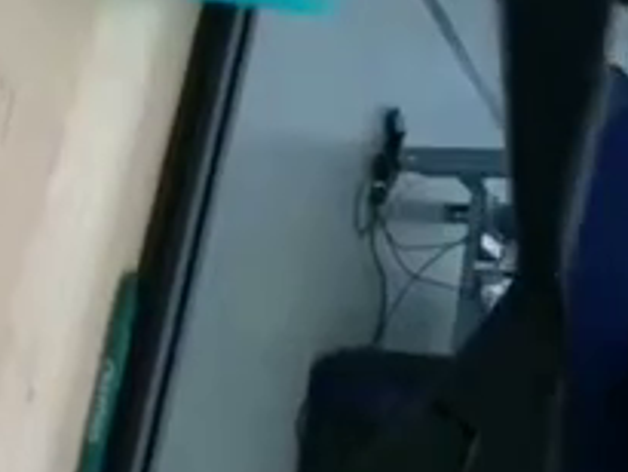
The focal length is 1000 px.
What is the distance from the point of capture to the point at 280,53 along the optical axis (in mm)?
2335

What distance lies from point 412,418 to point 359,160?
2.715 m

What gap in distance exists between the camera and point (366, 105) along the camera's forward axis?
109.93 inches

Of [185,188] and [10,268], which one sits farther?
[185,188]

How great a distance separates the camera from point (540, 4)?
0.232 ft

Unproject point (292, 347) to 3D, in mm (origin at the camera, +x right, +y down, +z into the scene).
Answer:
(-40, 268, 2504)

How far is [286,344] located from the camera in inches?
97.29

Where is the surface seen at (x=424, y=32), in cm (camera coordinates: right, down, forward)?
(35.6, -65.1, 312.4)

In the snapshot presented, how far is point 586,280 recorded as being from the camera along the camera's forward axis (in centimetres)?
8.6

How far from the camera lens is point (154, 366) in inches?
17.39

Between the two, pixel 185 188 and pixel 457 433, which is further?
pixel 185 188

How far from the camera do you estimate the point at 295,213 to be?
2.474m

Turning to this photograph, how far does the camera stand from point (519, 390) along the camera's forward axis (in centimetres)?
7.5

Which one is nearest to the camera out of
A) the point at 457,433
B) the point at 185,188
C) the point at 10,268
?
the point at 457,433

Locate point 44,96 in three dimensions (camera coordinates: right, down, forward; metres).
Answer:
(-0.098, -0.053, 0.390)

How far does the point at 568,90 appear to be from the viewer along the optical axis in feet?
0.229

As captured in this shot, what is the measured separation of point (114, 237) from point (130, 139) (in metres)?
0.042

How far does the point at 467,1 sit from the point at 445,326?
1.169 meters

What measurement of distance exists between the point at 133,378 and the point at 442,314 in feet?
8.901

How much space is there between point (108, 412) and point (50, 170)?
0.105m

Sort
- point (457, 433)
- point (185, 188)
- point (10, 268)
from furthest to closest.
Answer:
point (185, 188) > point (10, 268) > point (457, 433)

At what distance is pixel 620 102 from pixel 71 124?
1.127 ft
